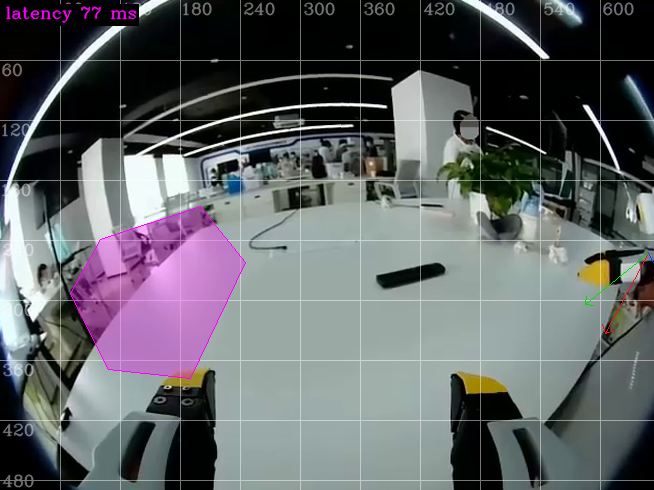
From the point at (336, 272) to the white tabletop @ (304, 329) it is 17.9 cm.
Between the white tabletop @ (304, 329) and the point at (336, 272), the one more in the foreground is the white tabletop @ (304, 329).
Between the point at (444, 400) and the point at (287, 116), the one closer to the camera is the point at (444, 400).
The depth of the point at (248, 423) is 16.7 cm.
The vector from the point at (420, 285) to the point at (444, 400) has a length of 24.4 cm.
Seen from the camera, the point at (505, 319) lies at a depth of 25.5 cm.
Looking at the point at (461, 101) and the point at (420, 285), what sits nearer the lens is the point at (420, 285).
